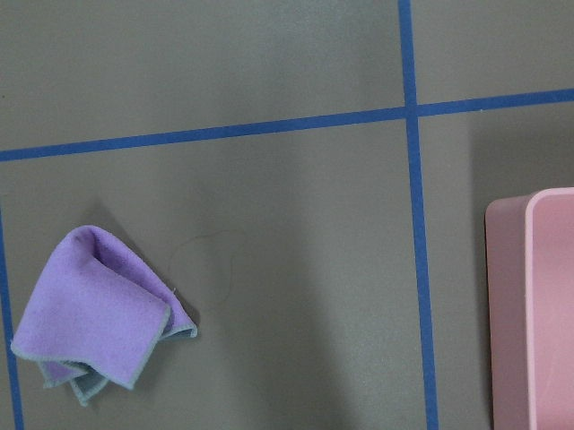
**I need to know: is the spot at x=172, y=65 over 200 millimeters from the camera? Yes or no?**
Yes.

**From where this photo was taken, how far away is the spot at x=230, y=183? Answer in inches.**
Approximately 14.9 inches.

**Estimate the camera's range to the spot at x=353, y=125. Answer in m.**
Approximately 0.361 meters.

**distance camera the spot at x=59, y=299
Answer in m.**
Approximately 0.336 meters.

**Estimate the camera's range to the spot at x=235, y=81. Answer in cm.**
Approximately 37.2 centimeters.

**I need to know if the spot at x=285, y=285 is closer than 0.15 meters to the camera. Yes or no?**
No.

